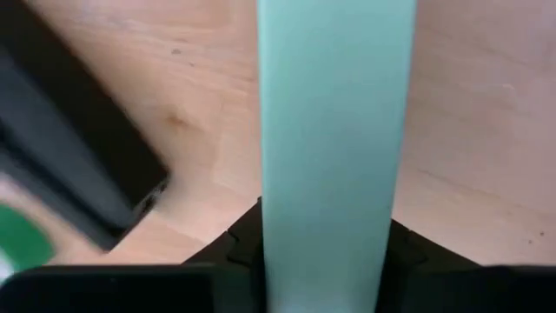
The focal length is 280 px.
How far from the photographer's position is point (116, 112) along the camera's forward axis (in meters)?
0.131

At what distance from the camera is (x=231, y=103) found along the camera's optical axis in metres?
0.123

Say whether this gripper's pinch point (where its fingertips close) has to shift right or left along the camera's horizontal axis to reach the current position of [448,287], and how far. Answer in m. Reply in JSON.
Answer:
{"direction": "right", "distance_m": 0.017}

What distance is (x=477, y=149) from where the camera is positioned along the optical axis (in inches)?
4.11

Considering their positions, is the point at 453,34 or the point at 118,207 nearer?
the point at 453,34

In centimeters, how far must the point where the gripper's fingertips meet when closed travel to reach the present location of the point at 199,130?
6.3

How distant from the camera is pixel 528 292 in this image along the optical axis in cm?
3.5

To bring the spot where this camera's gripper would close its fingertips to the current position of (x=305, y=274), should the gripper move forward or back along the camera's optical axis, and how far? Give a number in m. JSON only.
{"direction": "back", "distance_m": 0.045}

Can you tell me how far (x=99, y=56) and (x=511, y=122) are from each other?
0.561 ft

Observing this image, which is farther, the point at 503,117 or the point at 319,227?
the point at 503,117

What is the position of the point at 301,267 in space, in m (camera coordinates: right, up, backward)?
(0.005, -0.025, -0.064)

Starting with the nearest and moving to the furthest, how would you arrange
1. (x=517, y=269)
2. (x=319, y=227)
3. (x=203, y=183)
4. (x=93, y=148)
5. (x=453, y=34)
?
(x=517, y=269), (x=319, y=227), (x=453, y=34), (x=93, y=148), (x=203, y=183)

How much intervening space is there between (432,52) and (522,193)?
6.7cm

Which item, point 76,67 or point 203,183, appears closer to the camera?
point 76,67

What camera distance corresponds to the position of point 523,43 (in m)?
0.085

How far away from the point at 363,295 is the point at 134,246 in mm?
184

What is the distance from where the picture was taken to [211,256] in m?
0.061

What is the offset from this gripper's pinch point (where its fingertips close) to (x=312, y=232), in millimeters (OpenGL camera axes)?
(-3, 2, 48)

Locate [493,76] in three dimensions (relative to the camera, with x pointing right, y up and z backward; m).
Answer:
(0.071, 0.027, -0.092)

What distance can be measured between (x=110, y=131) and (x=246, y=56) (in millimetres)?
69

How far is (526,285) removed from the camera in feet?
0.112

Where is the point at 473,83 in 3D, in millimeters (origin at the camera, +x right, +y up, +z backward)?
(66, 25, -94)

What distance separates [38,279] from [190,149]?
11.0 centimetres

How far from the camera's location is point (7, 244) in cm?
18.9

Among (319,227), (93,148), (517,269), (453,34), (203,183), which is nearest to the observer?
(517,269)

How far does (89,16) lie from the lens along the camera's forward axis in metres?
0.121

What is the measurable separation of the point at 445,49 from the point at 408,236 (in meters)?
0.063
